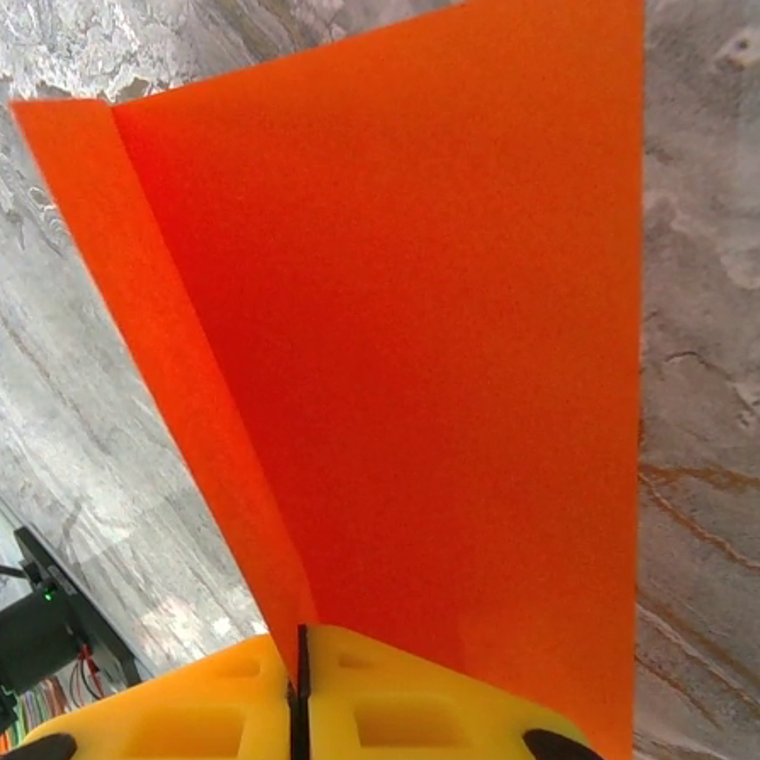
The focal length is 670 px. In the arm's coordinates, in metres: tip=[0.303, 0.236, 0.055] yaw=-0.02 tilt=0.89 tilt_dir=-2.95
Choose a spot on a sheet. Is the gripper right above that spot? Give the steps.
Sheet: at (427, 340)
Going straight down, the gripper lands at: (471, 532)
Gap right in the image: about -0.013 m
Gap up in the image: about 0.032 m
Image right, in the arm's axes = (cos(yaw), sin(yaw)) = (cos(-0.02), sin(-0.02)) = (1.000, -0.020)
Image up, in the arm's axes = (-sin(yaw), cos(yaw)) = (0.020, 1.000)
Move = gap right * image right + gap up * image up = -0.013 * (1.000, -0.020) + 0.032 * (0.020, 1.000) = (-0.012, 0.032) m
New position = tip + move = (0.303, 0.236) + (-0.012, 0.032) = (0.291, 0.268) m
Distance to move = sqrt((-0.012)^2 + 0.032^2) = 0.034 m
Lined up (within 0.02 m)? 0.034 >= 0.02, so no
